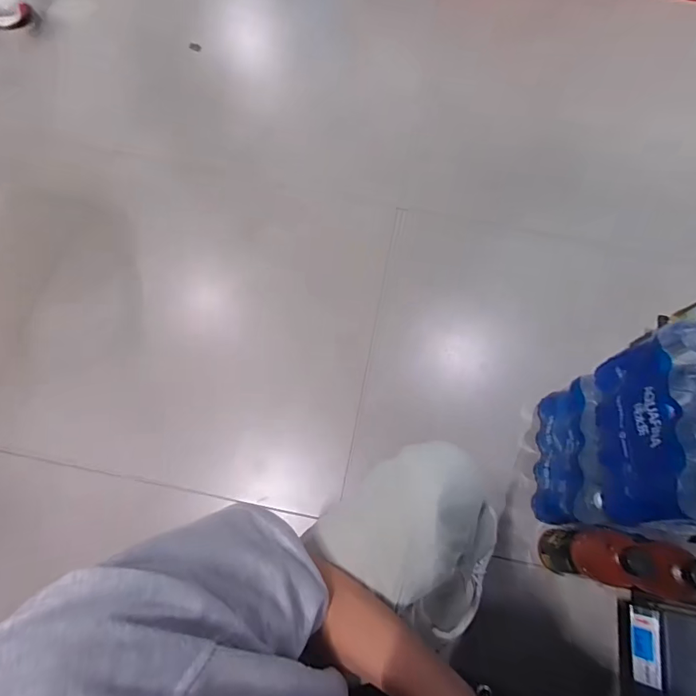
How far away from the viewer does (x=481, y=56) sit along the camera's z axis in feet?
4.428

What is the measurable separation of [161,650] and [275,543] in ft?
0.592

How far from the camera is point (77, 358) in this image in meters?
1.052

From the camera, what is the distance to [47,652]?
170 mm

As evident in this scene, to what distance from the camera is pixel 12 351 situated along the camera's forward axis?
40.67 inches

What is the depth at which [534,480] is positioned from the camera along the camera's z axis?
2.867 ft

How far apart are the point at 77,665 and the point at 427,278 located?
1013 millimetres

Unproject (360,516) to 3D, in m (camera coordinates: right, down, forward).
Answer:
(0.013, 0.182, 0.465)

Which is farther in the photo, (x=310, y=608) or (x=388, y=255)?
(x=388, y=255)

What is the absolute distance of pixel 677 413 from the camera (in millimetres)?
559

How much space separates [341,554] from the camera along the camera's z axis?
45.2cm

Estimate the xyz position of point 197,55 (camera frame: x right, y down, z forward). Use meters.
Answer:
(-0.468, -0.913, 1.367)

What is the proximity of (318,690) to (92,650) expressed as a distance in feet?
0.802

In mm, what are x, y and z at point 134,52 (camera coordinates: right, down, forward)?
(-650, -896, 1332)

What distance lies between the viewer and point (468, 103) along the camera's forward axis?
129.8cm

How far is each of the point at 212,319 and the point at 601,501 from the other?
918 millimetres

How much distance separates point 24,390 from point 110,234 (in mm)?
429

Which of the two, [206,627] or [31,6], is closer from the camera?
[206,627]

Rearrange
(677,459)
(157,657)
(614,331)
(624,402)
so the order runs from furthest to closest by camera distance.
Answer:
(614,331), (624,402), (677,459), (157,657)

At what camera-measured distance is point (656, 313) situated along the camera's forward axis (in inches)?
36.74

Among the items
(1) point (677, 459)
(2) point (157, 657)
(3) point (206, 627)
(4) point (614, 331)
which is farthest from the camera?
(4) point (614, 331)

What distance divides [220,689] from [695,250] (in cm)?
107.2

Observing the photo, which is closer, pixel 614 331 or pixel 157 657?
pixel 157 657
